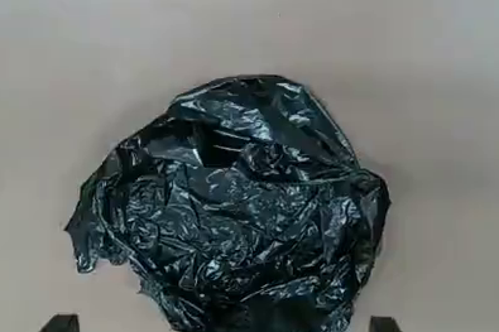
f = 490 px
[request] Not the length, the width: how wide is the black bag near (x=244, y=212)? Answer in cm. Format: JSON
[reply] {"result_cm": 33.9}
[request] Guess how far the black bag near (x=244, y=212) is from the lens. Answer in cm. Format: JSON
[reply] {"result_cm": 62.6}
